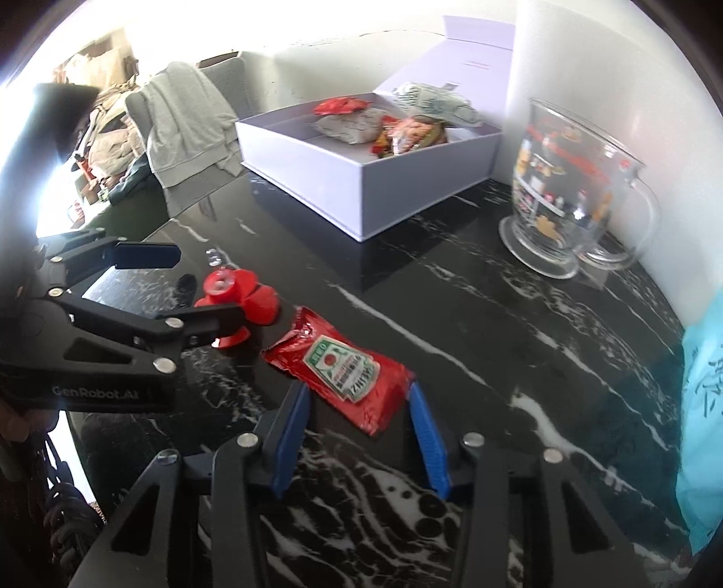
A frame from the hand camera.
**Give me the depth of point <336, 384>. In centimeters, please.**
Roughly 12.7cm.

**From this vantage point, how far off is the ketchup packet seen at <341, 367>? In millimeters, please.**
About 129mm from the camera.

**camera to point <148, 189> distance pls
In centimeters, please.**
I'd say 62.7cm.

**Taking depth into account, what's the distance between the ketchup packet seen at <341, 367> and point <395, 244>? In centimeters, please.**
Estimated: 10.5cm.

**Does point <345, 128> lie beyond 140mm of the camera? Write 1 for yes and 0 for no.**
1

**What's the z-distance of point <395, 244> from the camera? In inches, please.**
Estimated at 7.6in.

